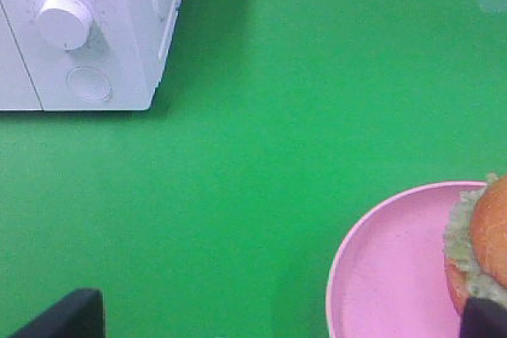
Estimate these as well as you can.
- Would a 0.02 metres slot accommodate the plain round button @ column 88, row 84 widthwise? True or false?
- False
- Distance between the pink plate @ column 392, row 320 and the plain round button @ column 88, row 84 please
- About 0.303 metres
